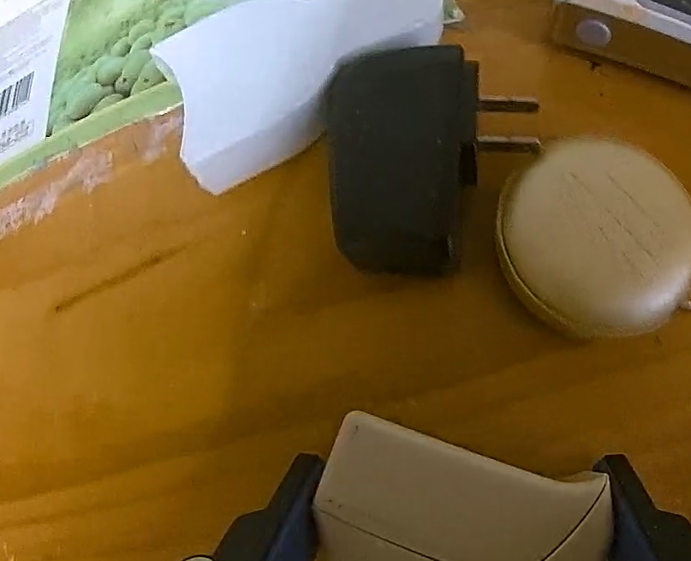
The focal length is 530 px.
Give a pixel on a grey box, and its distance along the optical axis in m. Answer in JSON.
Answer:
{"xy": [469, 551], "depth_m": 0.090}

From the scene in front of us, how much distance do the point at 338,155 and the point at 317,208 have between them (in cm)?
2.5

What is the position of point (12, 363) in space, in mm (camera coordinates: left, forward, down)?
(116, 152, 24)

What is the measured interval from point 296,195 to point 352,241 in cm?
3.6

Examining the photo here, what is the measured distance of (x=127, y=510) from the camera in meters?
0.133

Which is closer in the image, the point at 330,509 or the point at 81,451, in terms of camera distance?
the point at 330,509

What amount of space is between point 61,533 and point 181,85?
5.40 inches

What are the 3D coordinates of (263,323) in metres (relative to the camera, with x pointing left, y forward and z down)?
(0.022, 0.140, 0.011)

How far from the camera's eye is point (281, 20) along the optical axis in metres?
0.142

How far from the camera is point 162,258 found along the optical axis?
0.150 metres

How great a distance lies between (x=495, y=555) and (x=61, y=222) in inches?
6.46

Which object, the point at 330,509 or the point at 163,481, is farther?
the point at 163,481

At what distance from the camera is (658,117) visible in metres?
0.137

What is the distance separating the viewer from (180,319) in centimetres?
14.4

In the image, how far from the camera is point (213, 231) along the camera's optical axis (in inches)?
5.89

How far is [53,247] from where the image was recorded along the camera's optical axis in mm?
160

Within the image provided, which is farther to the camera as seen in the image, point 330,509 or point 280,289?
point 280,289

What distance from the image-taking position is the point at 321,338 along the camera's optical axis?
136mm
